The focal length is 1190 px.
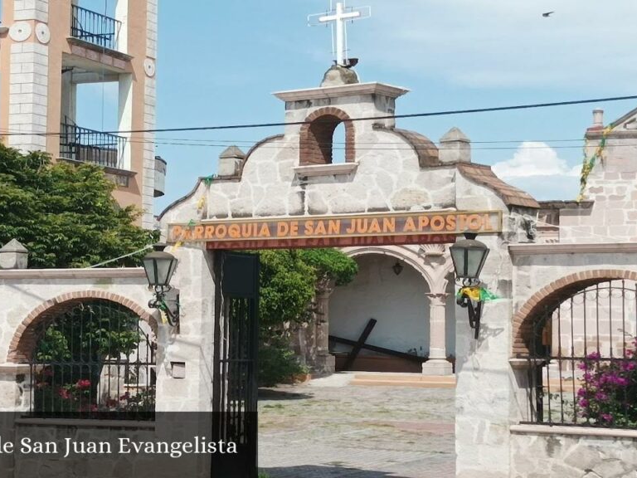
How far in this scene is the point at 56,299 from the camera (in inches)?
553

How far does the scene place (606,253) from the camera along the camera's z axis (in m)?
11.8

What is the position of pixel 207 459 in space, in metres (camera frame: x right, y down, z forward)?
(-1.26, 2.51, 13.55)

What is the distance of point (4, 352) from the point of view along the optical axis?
14.4m

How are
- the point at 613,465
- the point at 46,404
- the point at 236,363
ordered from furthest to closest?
1. the point at 46,404
2. the point at 236,363
3. the point at 613,465

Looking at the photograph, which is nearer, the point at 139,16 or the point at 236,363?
the point at 236,363

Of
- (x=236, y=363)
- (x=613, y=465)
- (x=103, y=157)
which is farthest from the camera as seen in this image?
(x=103, y=157)

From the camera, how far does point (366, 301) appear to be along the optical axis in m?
36.4

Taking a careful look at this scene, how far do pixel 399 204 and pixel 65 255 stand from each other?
10763 mm

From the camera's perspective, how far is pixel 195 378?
44.2 ft

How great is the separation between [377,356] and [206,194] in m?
22.6

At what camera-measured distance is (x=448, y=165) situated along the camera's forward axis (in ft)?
40.6

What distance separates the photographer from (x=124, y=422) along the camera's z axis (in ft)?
45.1

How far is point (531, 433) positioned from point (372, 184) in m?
3.06

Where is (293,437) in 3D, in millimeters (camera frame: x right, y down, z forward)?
(-422, 3313, 19871)

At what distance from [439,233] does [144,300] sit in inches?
143

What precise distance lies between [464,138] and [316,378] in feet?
67.6

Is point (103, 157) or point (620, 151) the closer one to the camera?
point (620, 151)

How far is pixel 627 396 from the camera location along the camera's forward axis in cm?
1314

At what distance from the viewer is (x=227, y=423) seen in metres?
13.9

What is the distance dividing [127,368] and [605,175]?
1513 centimetres

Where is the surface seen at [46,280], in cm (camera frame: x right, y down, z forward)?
(-325, 49, 1415)

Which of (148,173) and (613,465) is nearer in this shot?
(613,465)
